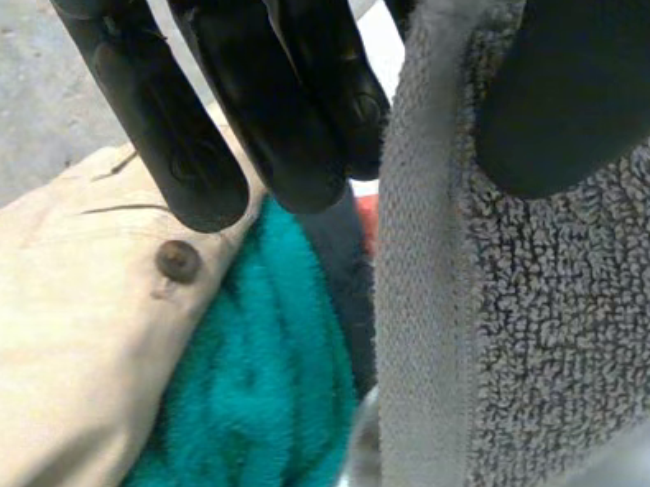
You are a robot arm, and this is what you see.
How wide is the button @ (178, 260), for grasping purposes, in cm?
1.5

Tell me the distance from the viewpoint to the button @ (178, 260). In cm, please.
22.5

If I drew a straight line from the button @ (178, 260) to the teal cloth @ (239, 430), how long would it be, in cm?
6.3

